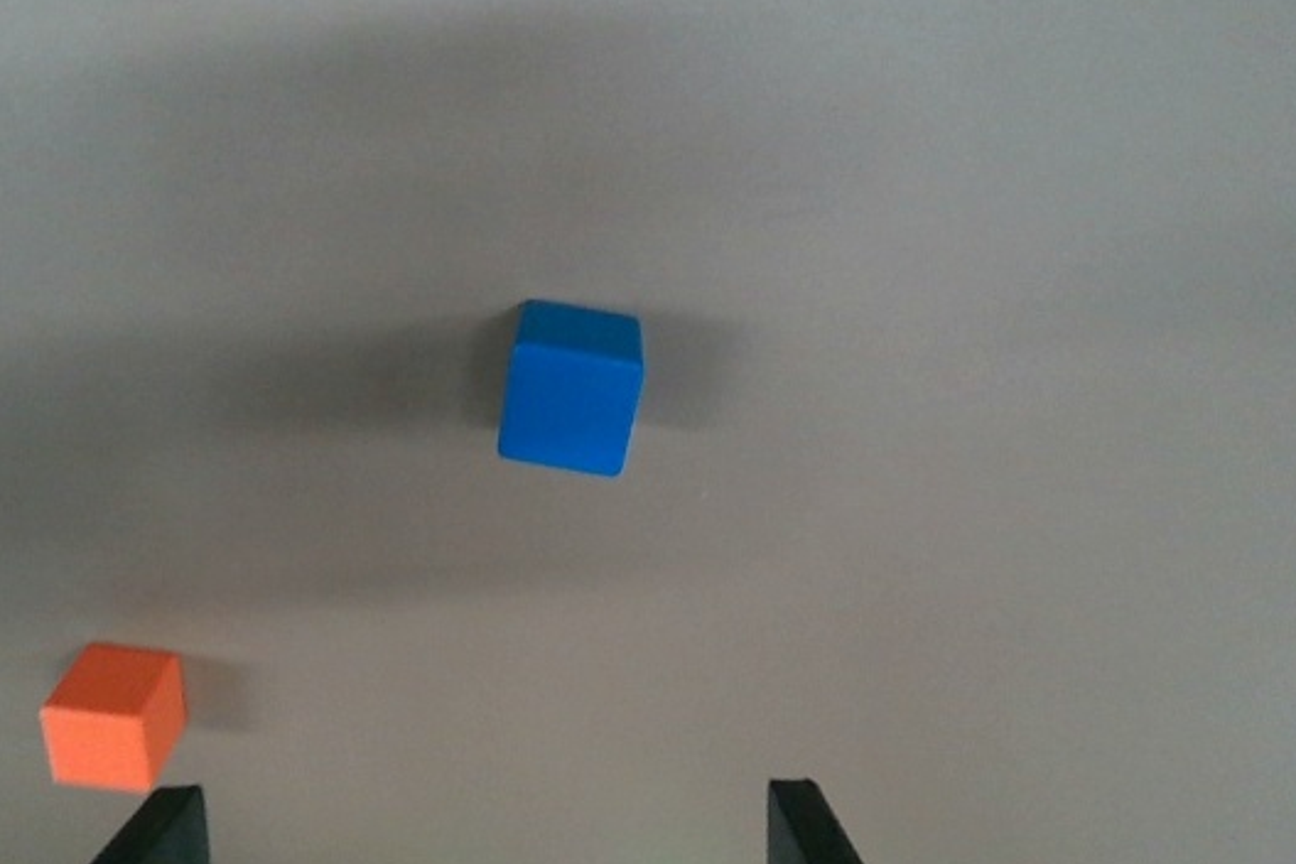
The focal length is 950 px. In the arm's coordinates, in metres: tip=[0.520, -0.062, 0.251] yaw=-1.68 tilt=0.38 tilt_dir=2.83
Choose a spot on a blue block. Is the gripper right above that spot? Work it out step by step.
Blue block: pixel (575, 379)
Where the gripper would land: (563, 335)
Offset right in the image ≈ 0.005 m
Offset up in the image ≈ -0.012 m
Image right, in the arm's axes = (cos(yaw), sin(yaw)) = (cos(-1.68), sin(-1.68)) = (-0.109, -0.994)
Image up, in the arm's axes = (-sin(yaw), cos(yaw)) = (0.994, -0.109)
Move = offset right × image right + offset up × image up = 0.005 × (-0.109, -0.994) + (-0.012) × (0.994, -0.109) = (-0.012, -0.004) m
Goal = tip + move = (0.520, -0.062) + (-0.012, -0.004) = (0.508, -0.066) m
Length of the move = √((-0.012)² + (-0.004)²) = 0.013 m
Lined up (within 0.02 m)? 0.013 < 0.02, so yes
